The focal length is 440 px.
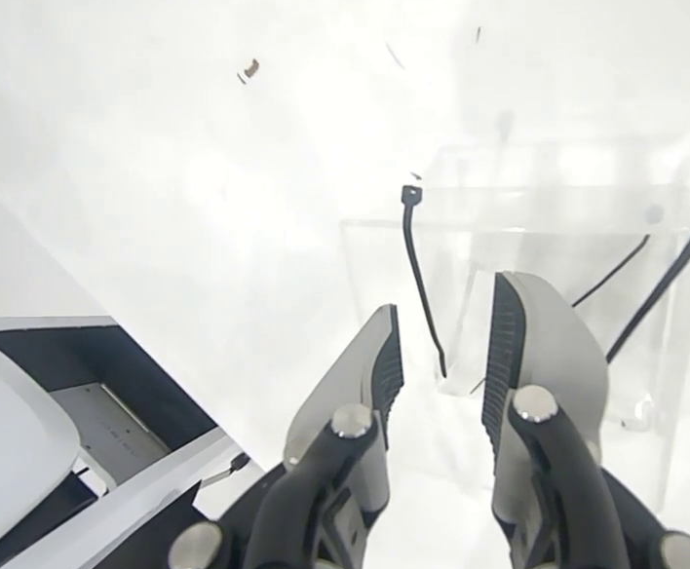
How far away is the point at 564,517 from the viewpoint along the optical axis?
0.199 feet

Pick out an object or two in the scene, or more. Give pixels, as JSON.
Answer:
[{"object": "clear box", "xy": [682, 371]}]

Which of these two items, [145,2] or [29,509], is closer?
[145,2]

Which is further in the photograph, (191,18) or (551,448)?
(191,18)

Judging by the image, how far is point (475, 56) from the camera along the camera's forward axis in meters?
0.126

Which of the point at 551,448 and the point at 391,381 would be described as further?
the point at 391,381

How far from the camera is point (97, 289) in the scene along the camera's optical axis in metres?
0.313

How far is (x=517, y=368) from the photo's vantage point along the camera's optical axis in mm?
90

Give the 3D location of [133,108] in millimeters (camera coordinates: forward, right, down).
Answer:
(222, -89, -77)

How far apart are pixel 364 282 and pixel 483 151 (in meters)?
0.073

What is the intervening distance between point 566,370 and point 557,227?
2.38 inches

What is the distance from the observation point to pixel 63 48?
0.231 metres

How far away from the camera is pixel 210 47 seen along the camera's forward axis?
0.599ft

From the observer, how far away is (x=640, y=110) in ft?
0.343

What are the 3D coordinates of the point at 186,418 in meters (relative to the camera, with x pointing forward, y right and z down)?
(0.660, -0.210, 0.191)

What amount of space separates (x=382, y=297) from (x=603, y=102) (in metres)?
0.105

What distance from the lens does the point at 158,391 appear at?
659mm

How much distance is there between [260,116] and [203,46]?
0.107ft
